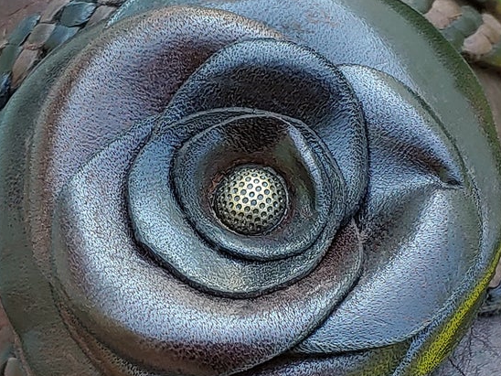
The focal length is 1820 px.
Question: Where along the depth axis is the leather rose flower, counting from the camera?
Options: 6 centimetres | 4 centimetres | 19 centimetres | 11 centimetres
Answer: 19 centimetres

